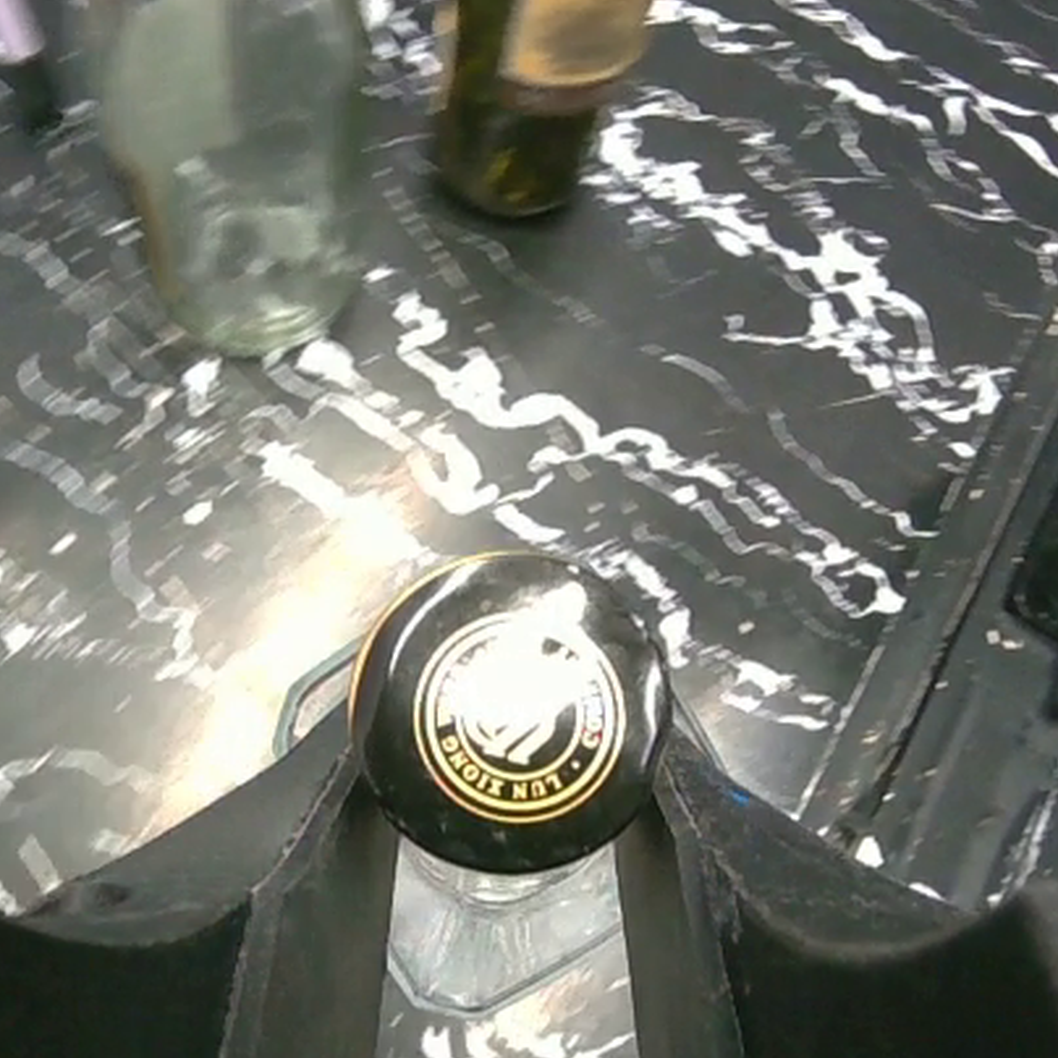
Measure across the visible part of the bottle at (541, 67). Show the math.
Actual size ~ 6.6 cm
Edge pixels: (441, 35), (611, 90)
Size in the image = sqrt((611 - 441)**2 + (90 - 35)**2) = 179 px
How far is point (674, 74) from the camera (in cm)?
48.0
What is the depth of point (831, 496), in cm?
43.8
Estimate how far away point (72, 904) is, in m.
0.071
